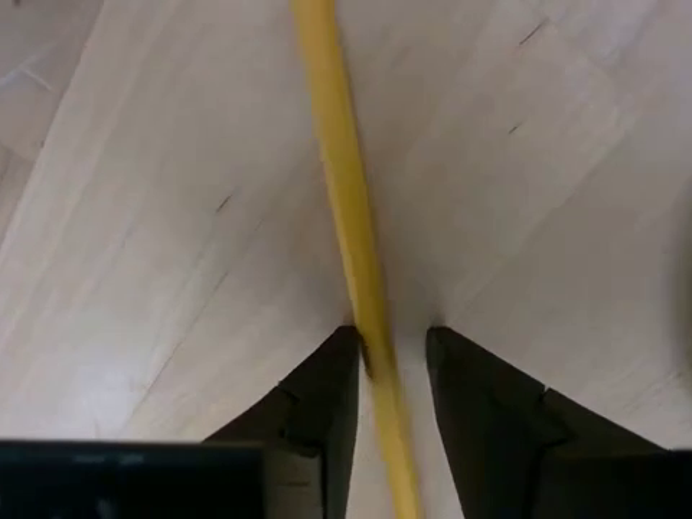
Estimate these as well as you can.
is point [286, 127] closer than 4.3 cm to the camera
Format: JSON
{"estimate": false}
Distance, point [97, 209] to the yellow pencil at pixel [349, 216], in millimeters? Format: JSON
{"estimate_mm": 48}
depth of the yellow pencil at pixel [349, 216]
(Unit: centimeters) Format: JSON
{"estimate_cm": 8.0}
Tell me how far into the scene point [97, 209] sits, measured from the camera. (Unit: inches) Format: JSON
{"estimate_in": 3.4}
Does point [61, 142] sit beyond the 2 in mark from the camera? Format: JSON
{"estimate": true}
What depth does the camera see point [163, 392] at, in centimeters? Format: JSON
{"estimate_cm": 10.3}
